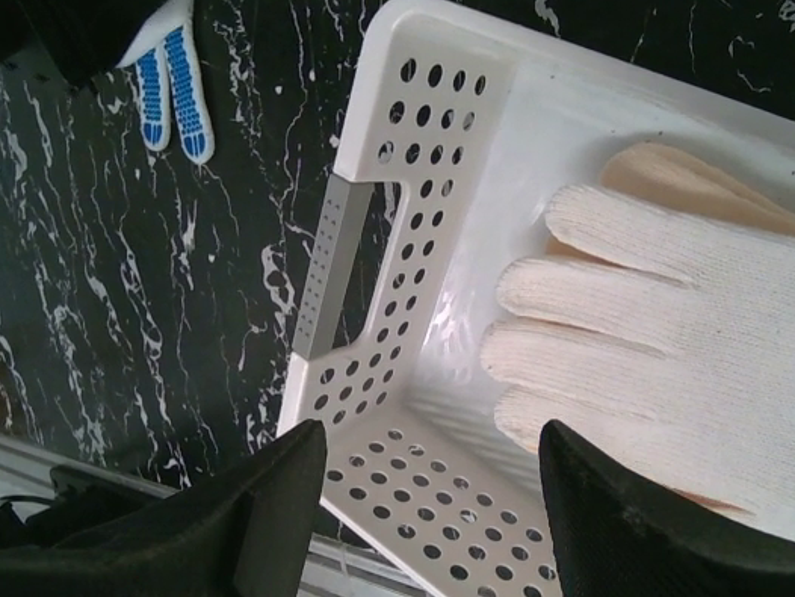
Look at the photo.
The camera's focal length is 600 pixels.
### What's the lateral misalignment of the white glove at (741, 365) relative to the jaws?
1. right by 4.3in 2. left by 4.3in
1

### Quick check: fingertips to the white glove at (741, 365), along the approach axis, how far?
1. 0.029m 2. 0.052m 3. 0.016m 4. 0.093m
2

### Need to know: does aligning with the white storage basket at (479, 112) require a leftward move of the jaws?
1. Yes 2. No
2

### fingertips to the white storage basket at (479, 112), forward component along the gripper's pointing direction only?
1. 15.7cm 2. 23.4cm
1

